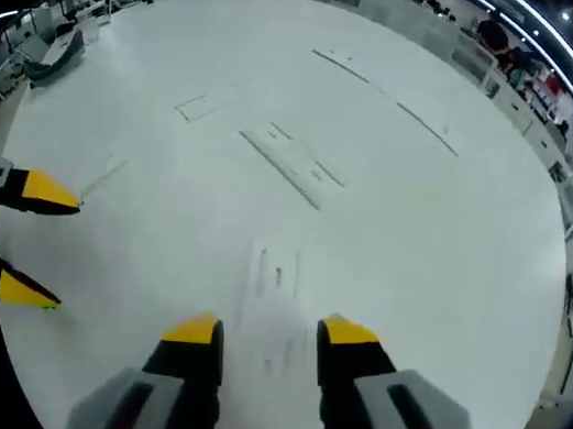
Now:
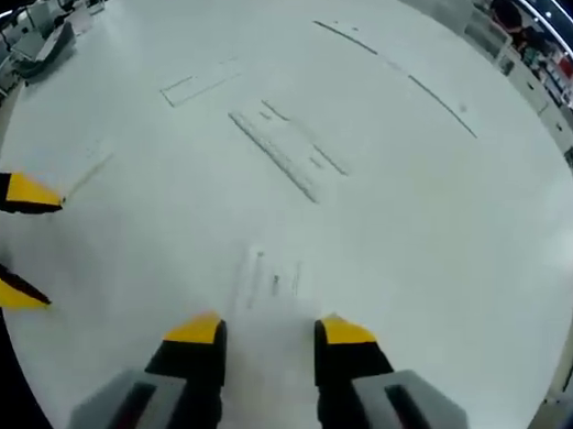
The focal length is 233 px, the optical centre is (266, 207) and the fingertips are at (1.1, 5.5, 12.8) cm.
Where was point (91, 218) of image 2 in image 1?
[101, 221]
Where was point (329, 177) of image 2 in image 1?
[329, 189]
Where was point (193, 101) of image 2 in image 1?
[205, 118]
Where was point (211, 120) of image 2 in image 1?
[222, 136]
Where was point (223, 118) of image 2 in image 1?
[234, 134]
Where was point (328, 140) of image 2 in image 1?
[328, 157]
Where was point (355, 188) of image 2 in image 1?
[353, 199]
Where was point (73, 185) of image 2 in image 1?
[83, 189]
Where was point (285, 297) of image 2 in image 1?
[287, 298]
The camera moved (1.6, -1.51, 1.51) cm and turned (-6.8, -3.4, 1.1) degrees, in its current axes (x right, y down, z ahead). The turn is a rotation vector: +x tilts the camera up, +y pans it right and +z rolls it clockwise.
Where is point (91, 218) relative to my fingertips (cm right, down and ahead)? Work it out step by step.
Same point in image 1: (101, 221)
Lens distortion: too large to triangulate
Estimated depth ≈ 14.4 cm
Right of the camera ≈ -13.6 cm
Down from the camera ≈ 0.8 cm
Offset = (right, down, depth) - fingertips = (-13.6, 0.8, 14.4) - (1.1, 5.5, 12.8) = (-14.7, -4.7, 1.6) cm
If I closed now, would that point be between the fingertips? no
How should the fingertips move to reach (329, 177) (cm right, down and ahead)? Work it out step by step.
Same point in image 1: (329, 189)
Lens distortion: small
With the camera's turn undone = (329, 189) rotated by (6.8, 3.4, -1.1) degrees = (345, 159)
Parallax in y = 159 - 177 = -18 px
Pixels from centre = 159 - 207 = -48 px
Depth = (focal length × move down - pixels from centre × move ahead) / parallax = (233 × (-1.51) - (-48) × 1.51) / (-18) = (-351.83 - (-72.48)) / (-18) = -279.35 / (-18) = 15.5 cm
Right of the camera ≈ 4.4 cm
Down from the camera ≈ -2.1 cm
Offset = (right, down, depth) - fingertips = (4.4, -2.1, 15.5) - (1.1, 5.5, 12.8) = (3.3, -7.6, 2.7) cm
If I closed now, would that point be between the fingertips? no
